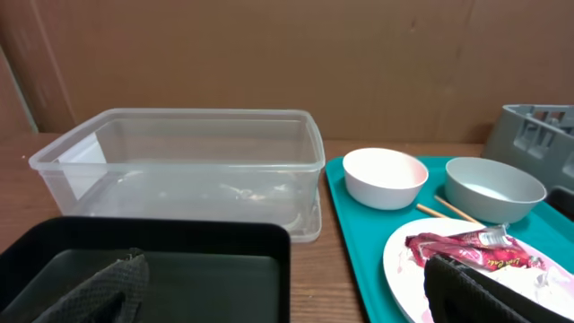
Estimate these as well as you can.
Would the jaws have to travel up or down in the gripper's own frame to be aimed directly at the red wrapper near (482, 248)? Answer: Down
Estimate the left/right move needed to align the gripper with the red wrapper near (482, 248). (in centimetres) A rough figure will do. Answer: 20 cm to the right
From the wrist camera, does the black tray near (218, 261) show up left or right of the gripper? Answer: Left
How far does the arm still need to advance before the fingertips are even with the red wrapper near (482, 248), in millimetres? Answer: 153 mm
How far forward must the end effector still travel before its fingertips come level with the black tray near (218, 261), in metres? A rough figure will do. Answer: 0.17 m
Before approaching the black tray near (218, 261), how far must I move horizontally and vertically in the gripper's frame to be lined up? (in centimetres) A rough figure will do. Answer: 8 cm to the left, then 17 cm down
